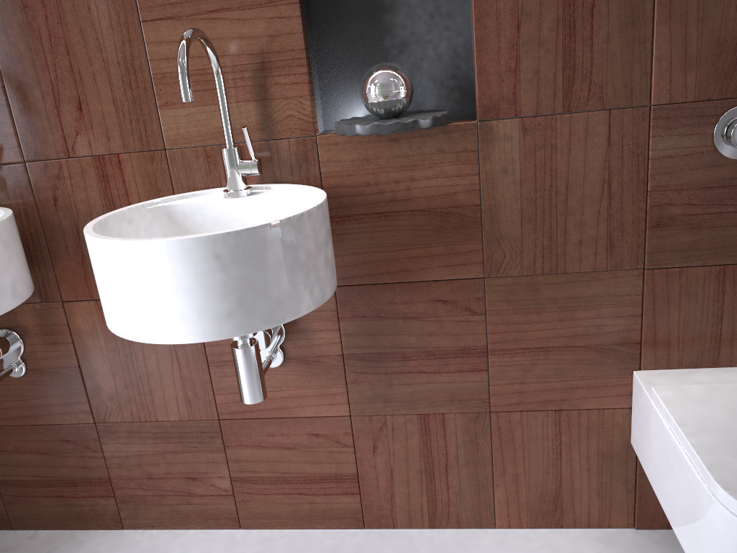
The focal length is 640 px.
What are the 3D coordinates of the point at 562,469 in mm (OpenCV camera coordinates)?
(440, 439, 1448)

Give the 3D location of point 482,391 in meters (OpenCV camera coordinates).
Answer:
(0.25, 0.25, 1.41)

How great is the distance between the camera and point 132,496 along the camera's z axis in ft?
5.30

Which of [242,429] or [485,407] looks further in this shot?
[242,429]

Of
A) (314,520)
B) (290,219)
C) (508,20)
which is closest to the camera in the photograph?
(290,219)

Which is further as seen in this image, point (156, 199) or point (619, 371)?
point (619, 371)

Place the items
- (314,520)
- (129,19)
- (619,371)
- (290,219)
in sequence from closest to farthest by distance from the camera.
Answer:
1. (290,219)
2. (129,19)
3. (619,371)
4. (314,520)

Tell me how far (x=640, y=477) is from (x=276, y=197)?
3.31 feet

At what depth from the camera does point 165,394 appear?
150cm

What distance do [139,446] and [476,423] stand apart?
819 mm

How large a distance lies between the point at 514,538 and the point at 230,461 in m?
0.70

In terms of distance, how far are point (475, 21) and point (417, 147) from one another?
0.82ft

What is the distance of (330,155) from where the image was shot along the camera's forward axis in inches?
50.2

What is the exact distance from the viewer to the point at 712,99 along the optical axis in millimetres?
1159

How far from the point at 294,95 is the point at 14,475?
3.99 ft

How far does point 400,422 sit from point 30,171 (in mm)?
973

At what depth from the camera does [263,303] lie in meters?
0.99

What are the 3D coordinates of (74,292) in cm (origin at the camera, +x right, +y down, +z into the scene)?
(-66, 4, 144)

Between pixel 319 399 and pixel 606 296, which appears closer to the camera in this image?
pixel 606 296

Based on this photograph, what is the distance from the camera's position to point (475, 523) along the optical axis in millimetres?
1523

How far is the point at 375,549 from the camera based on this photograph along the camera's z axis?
1501 mm

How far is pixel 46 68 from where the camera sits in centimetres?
128

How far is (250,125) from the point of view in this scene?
1.27m
